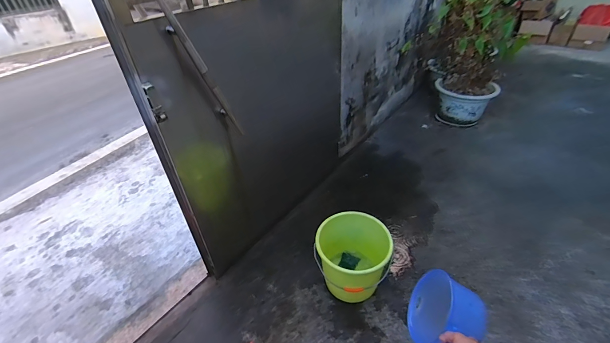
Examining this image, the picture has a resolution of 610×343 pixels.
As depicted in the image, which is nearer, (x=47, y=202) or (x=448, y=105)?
(x=47, y=202)

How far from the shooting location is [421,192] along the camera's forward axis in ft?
6.425

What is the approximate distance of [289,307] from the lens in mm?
1439

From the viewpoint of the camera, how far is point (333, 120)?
209.1cm

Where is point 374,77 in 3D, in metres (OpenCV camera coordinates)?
(0.523, -0.707, 2.281)

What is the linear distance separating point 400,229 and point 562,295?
30.78 inches

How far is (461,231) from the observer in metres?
1.730

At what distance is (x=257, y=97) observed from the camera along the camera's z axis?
1.991 metres

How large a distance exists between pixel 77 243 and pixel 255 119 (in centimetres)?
129.4

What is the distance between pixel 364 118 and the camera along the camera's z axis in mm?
2368

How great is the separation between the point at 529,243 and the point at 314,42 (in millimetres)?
1649

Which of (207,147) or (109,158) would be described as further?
(109,158)

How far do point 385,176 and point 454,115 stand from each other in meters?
1.014

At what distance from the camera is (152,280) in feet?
5.096

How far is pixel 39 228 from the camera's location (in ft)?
6.202

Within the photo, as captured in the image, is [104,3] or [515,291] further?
[515,291]

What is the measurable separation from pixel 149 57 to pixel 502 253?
1.861 meters

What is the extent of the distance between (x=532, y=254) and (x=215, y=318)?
64.78 inches

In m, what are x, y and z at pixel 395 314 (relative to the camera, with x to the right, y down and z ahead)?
(0.417, 0.659, 1.392)

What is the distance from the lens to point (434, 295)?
0.765 meters

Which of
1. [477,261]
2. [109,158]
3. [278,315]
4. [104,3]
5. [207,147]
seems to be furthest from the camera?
[109,158]

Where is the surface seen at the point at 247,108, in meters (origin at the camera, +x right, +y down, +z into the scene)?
(-0.379, -0.420, 2.001)

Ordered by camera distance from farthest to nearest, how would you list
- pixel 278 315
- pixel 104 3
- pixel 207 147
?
pixel 278 315
pixel 207 147
pixel 104 3
